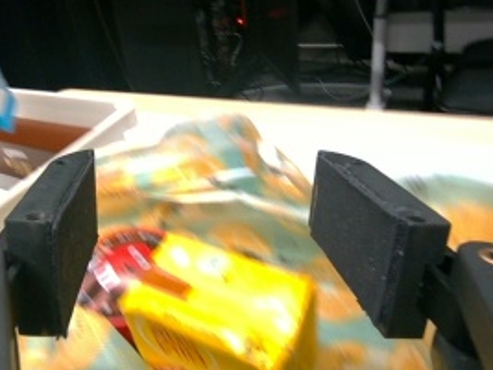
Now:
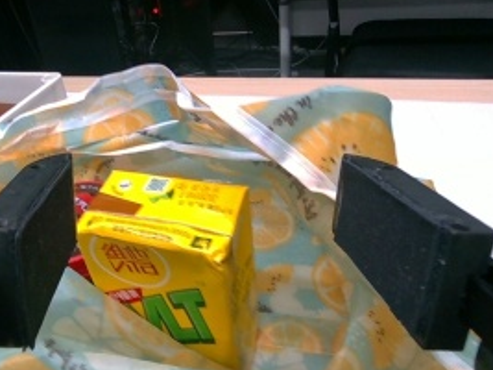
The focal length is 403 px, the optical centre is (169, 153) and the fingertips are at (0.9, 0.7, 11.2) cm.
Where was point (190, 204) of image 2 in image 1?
[246, 294]
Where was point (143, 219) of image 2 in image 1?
[194, 307]
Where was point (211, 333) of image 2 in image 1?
out of view
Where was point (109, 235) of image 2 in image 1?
[159, 321]
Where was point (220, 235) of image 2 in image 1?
[275, 341]
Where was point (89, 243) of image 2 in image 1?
[136, 320]
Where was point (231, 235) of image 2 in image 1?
[288, 342]
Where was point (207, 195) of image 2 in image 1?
[267, 284]
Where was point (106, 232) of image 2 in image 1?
[156, 317]
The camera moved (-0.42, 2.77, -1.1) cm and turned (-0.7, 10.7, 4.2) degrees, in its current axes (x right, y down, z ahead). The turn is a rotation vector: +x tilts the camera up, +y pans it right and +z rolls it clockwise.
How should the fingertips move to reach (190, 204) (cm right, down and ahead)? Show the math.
Match in image 1: (246, 294)
Lens distortion: small
Without the rotation = (246, 294) rotated by (0.7, -10.7, -4.2) degrees = (179, 283)
Parallax in y = 283 - 204 = 79 px
Pixels from centre = 283 - 153 = 130 px
Depth = (focal length * move down - pixels from centre * move ahead) / parallax = (403 * 2.77 - 130 * (-1.1)) / 79 = (1116.31 - (-143)) / 79 = 1259.31 / 79 = 15.9 cm
Right of the camera = (x - centre x) * depth / focal length = (190 - 169) * 15.9 / 403 = 0.8 cm
Down from the camera = (y - centre y) * depth / focal length = (204 - 153) * 15.9 / 403 = 2.0 cm
From the fingertips = (right, down, depth) - fingertips = (0.8, 2.0, 15.9) - (0.9, 0.7, 11.2) = (-0.1, 1.3, 4.7) cm
Between the fingers? no
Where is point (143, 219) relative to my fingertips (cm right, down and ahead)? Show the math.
Match in image 1: (194, 307)
Lens distortion: small
Without the rotation = (194, 307) rotated by (0.7, -10.7, -4.2) degrees = (130, 302)
Parallax in y = 302 - 219 = 83 px
Pixels from centre = 302 - 153 = 149 px
Depth = (focal length * move down - pixels from centre * move ahead) / parallax = (403 * 2.77 - 149 * (-1.1)) / 83 = (1116.31 - (-163.9)) / 83 = 1280.21 / 83 = 15.4 cm
Right of the camera = (x - centre x) * depth / focal length = (143 - 169) * 15.4 / 403 = -1.0 cm
Down from the camera = (y - centre y) * depth / focal length = (219 - 153) * 15.4 / 403 = 2.5 cm
From the fingertips = (right, down, depth) - fingertips = (-1.0, 2.5, 15.4) - (0.9, 0.7, 11.2) = (-1.9, 1.8, 4.2) cm
Between the fingers? no
